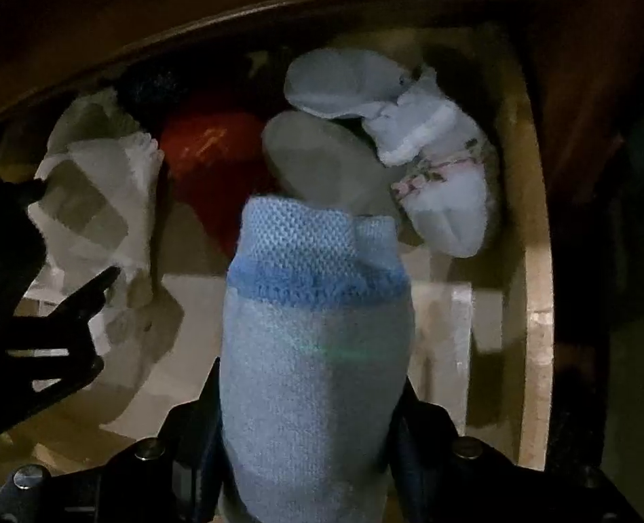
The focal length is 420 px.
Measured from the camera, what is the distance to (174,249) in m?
0.26

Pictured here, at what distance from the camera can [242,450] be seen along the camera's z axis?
0.09 m

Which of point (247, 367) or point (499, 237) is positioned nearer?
point (247, 367)

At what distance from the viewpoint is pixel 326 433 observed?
0.08 metres

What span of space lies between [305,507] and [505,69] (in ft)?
0.59

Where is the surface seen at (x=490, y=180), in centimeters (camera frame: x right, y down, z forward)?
(7.4, -3.6, 17.3)

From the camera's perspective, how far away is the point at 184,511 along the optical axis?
68 millimetres

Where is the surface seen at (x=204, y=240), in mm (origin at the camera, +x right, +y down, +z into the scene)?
(-74, -13, 259)

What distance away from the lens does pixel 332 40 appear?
263 mm

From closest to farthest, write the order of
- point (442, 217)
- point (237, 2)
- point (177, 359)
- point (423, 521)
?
point (423, 521) → point (237, 2) → point (442, 217) → point (177, 359)

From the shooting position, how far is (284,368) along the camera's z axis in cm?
7.9

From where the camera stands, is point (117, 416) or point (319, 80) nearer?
point (319, 80)

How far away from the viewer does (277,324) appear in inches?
3.07

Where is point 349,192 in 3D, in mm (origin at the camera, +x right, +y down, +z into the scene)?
(12, -29, 180)

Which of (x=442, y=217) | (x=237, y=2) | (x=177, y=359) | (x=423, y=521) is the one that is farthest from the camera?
(x=177, y=359)

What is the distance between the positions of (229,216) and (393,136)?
0.287ft

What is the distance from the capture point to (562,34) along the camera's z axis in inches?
4.42

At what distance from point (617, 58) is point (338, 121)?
0.12m

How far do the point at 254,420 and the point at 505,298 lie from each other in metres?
0.15

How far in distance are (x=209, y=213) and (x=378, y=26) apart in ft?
0.55

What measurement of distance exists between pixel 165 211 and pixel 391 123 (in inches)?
6.79

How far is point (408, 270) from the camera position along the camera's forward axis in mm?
218
